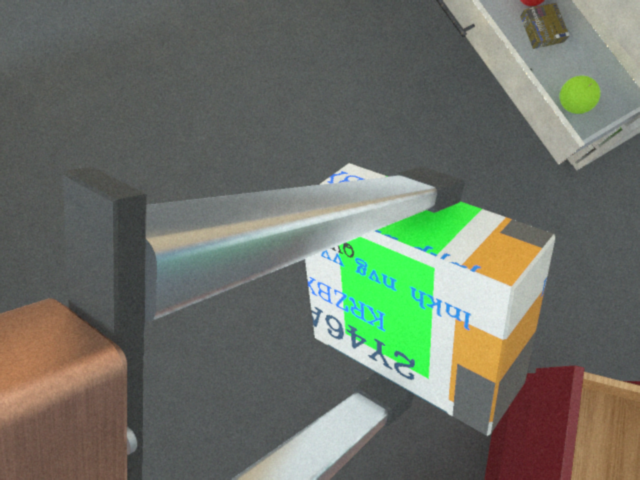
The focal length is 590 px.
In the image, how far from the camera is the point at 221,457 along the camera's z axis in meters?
1.221

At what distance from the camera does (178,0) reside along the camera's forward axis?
4.844 feet

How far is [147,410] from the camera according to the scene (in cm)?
123.4

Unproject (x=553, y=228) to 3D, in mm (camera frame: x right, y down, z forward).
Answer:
(557, -27, 1398)

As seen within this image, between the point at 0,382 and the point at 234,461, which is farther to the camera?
the point at 234,461

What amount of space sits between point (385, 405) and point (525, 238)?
0.257 ft

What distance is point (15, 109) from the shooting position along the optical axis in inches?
54.16

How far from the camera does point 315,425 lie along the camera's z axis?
0.196 meters

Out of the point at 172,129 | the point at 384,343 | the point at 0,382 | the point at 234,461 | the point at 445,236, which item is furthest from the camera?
the point at 172,129

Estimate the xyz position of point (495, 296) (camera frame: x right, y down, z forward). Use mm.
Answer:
(49, 16, 164)

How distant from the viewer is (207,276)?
0.347ft

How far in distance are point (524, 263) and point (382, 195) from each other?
0.047 meters

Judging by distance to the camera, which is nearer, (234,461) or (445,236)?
(445,236)

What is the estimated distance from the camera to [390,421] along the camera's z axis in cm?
20.9

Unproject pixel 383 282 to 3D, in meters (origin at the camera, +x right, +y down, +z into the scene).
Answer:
(0.021, 0.014, 0.193)

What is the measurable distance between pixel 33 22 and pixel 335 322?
1.509 m

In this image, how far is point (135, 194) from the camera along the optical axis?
0.297ft

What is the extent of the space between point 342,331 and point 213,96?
128.1 cm

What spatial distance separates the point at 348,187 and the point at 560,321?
4.339ft

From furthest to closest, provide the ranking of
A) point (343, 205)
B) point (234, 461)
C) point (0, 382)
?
point (234, 461)
point (343, 205)
point (0, 382)

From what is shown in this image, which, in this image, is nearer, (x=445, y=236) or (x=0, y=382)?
(x=0, y=382)

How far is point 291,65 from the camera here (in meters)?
1.454

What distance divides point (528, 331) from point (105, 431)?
140mm
